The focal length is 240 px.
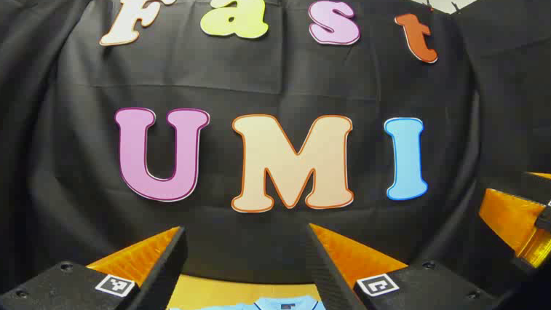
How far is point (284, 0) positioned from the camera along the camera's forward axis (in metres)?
0.711

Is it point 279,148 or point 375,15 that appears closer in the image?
point 279,148

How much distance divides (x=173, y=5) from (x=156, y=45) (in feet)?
0.799

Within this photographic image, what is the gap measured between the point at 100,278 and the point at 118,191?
653mm

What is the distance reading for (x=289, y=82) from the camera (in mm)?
655

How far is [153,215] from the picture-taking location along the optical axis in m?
0.590

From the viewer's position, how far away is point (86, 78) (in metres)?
0.575

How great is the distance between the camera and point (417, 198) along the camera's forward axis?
607 millimetres

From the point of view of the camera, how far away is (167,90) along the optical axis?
60.7 centimetres

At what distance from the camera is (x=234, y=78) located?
0.634 m

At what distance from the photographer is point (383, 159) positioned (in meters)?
0.626

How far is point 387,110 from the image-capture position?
2.123 feet

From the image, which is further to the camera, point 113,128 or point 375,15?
point 375,15

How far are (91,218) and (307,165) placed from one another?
723mm

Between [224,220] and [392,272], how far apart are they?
57.6 cm

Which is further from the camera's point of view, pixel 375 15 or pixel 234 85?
pixel 375 15

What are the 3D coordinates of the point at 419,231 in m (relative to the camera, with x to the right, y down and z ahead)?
(0.451, 0.279, 0.587)

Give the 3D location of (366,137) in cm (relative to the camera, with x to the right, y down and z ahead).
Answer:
(26.5, -5.0, 63.9)

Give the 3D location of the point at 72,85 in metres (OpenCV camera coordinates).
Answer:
(-0.715, -0.257, 0.552)

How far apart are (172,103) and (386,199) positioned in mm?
694

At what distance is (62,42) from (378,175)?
4.278 feet
